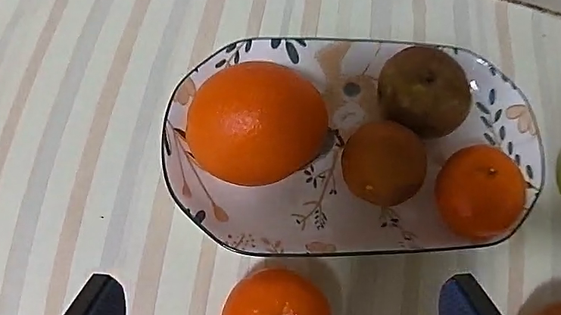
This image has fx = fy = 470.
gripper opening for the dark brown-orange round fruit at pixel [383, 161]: 2.1in
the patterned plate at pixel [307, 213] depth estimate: 12.2in
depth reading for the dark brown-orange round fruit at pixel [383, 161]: 10.7in
